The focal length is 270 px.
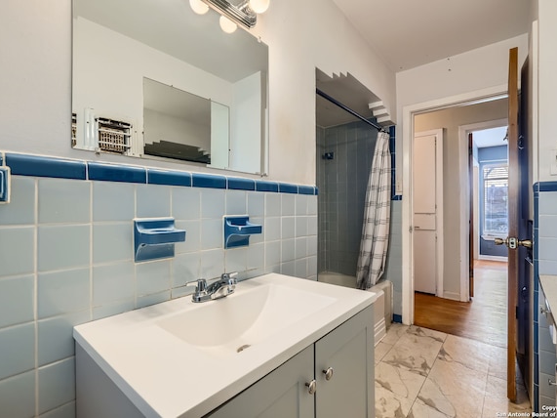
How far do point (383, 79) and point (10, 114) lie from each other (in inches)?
98.8

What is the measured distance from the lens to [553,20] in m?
1.33

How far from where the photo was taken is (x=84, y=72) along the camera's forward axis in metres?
0.71

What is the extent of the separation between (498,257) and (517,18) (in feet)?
18.0

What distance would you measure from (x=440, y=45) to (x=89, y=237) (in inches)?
106

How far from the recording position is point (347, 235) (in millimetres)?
3034

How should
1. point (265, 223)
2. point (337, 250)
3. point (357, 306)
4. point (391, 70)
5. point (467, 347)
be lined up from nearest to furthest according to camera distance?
point (357, 306) < point (265, 223) < point (467, 347) < point (391, 70) < point (337, 250)

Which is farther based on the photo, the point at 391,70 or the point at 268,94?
the point at 391,70

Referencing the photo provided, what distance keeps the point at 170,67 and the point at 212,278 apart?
0.77m

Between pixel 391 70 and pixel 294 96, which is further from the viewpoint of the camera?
pixel 391 70

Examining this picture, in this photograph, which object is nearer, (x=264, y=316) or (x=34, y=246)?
(x=34, y=246)

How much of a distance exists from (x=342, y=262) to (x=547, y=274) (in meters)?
1.86

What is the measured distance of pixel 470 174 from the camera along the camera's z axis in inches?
144

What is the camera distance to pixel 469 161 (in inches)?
136

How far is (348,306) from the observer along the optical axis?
83cm

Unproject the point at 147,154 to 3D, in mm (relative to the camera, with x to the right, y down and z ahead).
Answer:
(-417, -172, 837)

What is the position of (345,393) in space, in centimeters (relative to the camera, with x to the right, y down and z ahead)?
(20, 56, 81)

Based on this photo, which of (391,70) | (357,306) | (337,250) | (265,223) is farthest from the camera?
(337,250)

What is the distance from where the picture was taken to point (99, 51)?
0.74m

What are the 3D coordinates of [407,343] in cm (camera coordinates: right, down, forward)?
(104, 109, 216)

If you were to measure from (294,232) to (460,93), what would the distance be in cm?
203

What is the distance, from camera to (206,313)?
2.75 feet

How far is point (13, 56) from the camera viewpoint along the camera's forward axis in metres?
0.60
